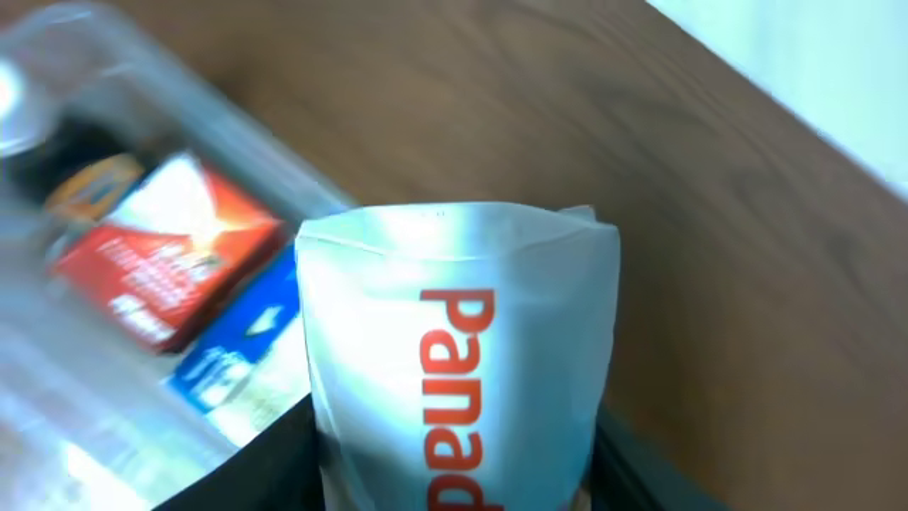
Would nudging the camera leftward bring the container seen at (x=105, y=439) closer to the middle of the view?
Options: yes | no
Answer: yes
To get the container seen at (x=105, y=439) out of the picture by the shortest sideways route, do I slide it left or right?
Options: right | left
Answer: left
